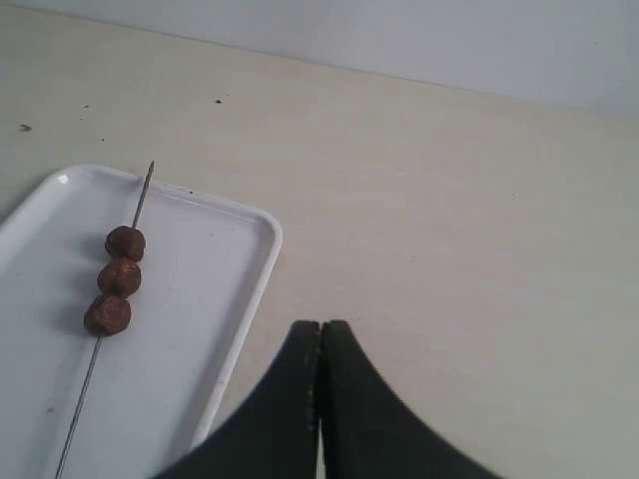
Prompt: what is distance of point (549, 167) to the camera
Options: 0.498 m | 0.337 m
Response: 0.498 m

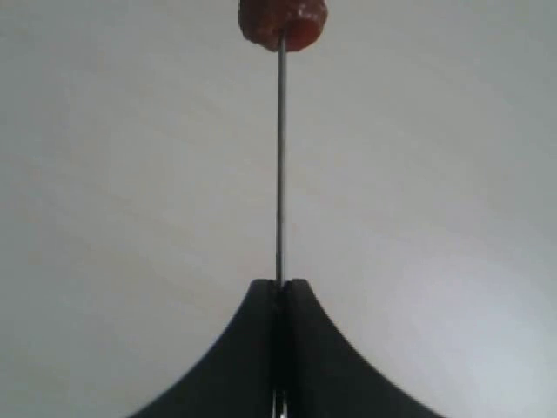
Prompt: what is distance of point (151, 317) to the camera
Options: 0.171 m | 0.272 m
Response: 0.272 m

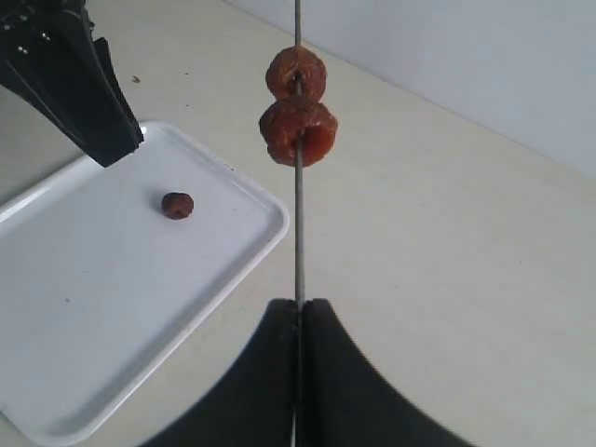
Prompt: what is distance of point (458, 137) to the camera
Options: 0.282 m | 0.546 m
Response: 0.546 m

